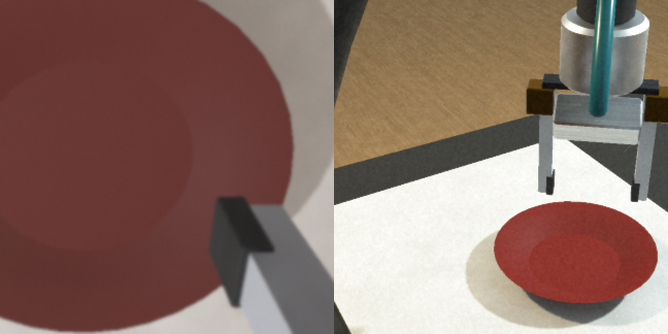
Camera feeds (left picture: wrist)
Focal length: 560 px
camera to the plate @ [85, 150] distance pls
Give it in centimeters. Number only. 25.2
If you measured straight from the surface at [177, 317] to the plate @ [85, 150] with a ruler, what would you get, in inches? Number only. 4.7
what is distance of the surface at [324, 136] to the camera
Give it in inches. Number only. 10.9
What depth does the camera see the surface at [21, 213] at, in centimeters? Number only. 26.2
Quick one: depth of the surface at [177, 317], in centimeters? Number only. 31.7
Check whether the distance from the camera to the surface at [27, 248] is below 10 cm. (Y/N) N
